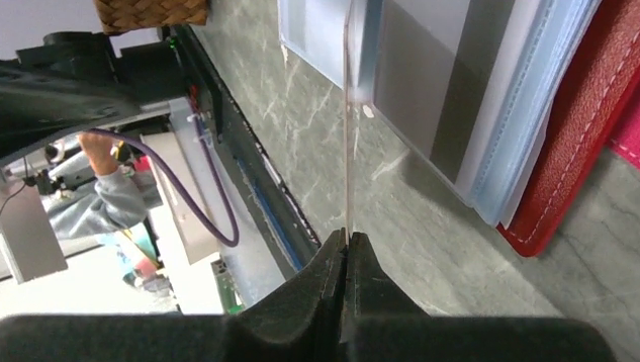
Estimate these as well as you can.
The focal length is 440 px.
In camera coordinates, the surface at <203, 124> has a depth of 565 millimetres.
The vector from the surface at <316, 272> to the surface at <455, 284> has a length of 85 millimetres.
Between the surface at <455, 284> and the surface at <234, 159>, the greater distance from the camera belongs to the surface at <234, 159>.
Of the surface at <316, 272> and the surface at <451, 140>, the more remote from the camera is the surface at <451, 140>.
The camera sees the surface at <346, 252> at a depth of 122 millimetres.
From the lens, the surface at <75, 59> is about 431 millimetres away.
